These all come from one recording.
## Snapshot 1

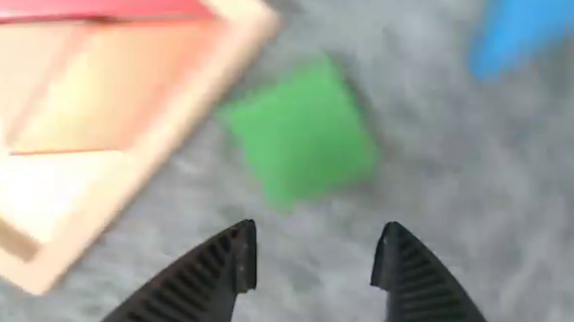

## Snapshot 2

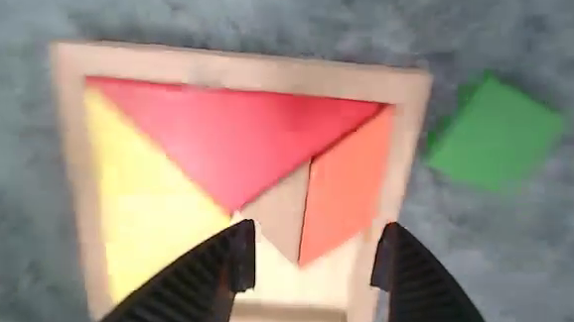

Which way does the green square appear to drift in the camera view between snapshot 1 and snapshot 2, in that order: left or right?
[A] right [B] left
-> A
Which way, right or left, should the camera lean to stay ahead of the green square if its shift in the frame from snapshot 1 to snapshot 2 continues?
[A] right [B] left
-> A
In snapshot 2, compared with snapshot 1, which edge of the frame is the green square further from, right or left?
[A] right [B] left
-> B
